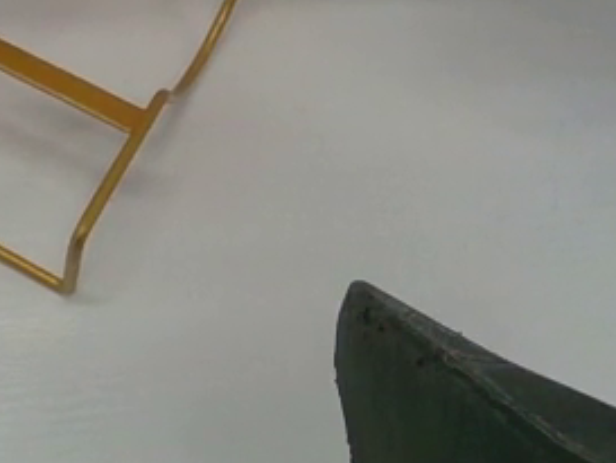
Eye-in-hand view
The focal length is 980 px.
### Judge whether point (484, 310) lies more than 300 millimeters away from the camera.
Yes.

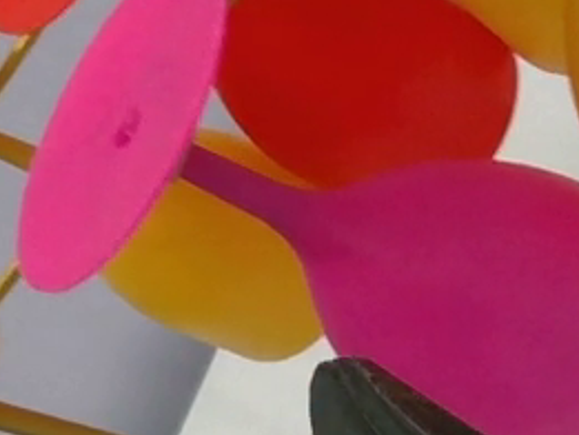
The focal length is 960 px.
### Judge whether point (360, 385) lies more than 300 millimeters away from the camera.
No.

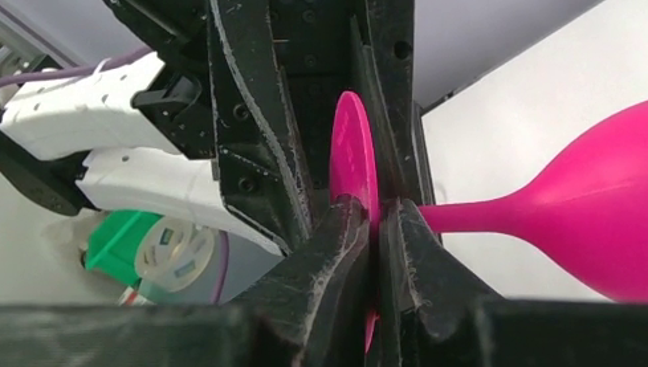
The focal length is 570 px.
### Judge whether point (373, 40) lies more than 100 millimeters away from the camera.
Yes.

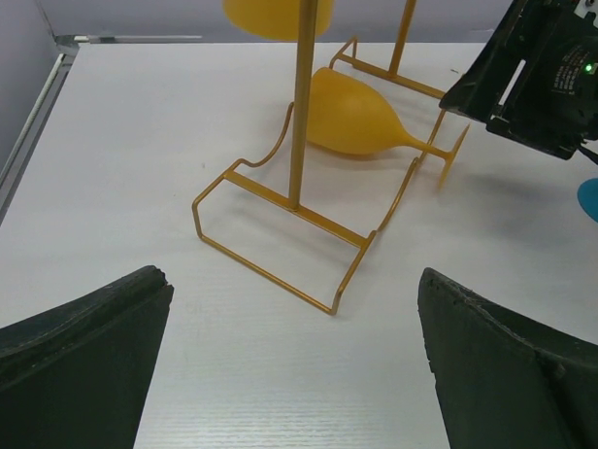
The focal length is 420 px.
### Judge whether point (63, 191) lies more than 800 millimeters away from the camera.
No.

